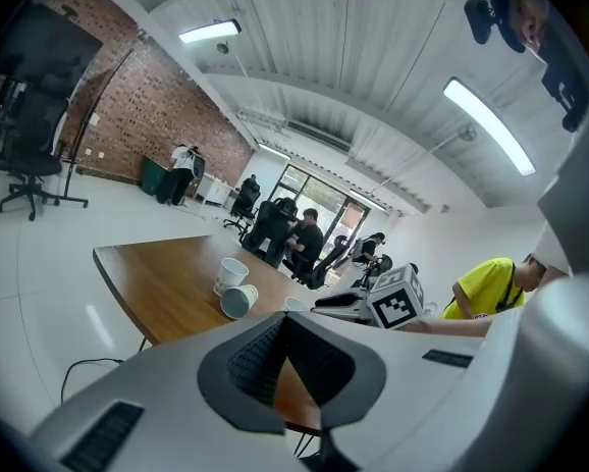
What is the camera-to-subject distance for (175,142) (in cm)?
249.8

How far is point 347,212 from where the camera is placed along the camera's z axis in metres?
4.712

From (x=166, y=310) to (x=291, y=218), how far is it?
1509mm

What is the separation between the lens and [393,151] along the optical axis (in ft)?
7.852

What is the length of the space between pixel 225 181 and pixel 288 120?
10.367 feet

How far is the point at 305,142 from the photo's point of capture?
324.1cm

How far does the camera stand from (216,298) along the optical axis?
0.359 m

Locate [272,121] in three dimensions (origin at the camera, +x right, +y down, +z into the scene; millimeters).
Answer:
(-521, -2820, 3245)

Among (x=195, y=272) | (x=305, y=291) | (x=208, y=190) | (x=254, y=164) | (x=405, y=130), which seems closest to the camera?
(x=195, y=272)

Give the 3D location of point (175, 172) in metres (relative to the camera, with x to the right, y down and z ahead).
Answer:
(-2.147, -1.140, 2.238)

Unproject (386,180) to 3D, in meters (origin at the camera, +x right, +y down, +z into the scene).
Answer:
(2.196, -1.289, 3.247)

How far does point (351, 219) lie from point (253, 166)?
3708 mm

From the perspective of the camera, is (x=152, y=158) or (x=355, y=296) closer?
(x=355, y=296)

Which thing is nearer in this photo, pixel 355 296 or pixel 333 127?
pixel 355 296

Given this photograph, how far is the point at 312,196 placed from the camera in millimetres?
4726

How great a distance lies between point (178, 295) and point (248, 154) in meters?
6.087

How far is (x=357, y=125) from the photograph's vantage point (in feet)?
7.717

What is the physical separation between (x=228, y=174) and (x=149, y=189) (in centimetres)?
301.7

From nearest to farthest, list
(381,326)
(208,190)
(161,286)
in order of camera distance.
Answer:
(381,326) < (161,286) < (208,190)

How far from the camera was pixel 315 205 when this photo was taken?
4.738 m

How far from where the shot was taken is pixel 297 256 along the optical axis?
80.13 inches

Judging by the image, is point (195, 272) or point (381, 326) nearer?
point (381, 326)

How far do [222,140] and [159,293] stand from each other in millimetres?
4843
